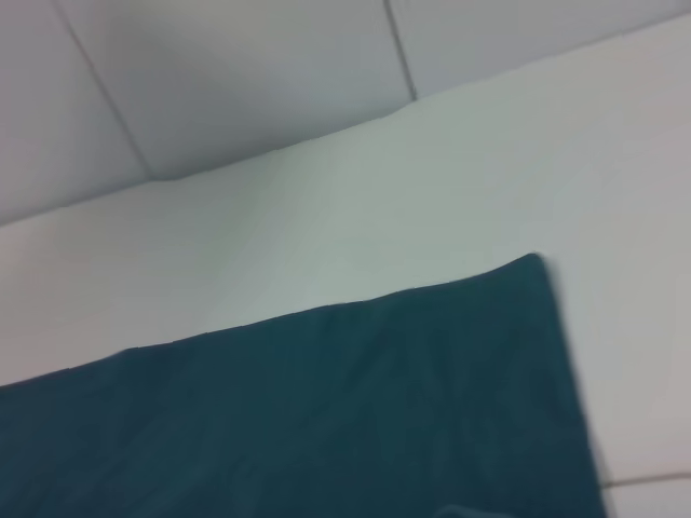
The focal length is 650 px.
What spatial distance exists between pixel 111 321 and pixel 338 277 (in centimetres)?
23.7

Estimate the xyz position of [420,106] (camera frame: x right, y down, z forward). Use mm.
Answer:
(85, -191, 805)

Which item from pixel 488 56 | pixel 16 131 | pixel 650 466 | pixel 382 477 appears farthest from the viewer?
pixel 16 131

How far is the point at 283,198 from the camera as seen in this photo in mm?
728

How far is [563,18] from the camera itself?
746 mm

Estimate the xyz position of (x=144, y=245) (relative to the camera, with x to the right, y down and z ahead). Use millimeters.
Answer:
(-238, -18, 755)

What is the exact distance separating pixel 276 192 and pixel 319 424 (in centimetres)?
38.5

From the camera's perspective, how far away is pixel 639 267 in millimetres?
435

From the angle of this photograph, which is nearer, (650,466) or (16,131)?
(650,466)

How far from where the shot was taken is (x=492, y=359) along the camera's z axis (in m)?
0.409

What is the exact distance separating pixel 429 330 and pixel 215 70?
1.701ft

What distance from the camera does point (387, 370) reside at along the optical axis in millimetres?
434

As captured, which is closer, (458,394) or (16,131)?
(458,394)

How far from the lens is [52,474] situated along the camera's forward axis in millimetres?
469

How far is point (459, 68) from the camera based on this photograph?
78.9 centimetres

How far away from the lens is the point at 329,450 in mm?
395

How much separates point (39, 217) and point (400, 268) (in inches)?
26.42

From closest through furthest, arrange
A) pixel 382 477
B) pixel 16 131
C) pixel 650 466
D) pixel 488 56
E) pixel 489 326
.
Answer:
1. pixel 650 466
2. pixel 382 477
3. pixel 489 326
4. pixel 488 56
5. pixel 16 131

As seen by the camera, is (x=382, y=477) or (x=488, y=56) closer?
(x=382, y=477)

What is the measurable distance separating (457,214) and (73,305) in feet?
1.341

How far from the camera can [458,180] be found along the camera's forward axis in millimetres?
618

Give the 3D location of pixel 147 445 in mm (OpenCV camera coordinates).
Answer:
(-142, 128, 459)

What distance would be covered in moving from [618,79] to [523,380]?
419 mm
